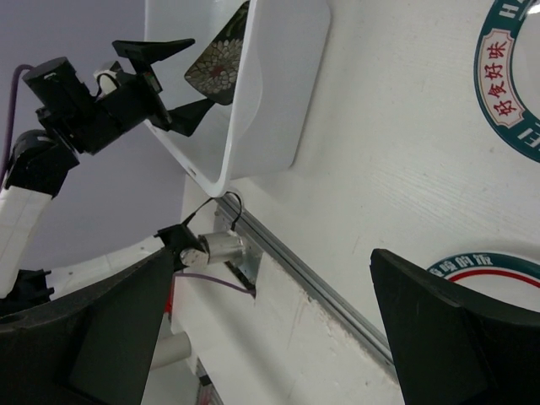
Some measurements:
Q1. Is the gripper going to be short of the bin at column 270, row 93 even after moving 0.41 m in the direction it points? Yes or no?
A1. no

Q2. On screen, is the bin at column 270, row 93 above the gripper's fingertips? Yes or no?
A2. yes

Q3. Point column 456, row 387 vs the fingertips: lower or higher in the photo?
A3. lower

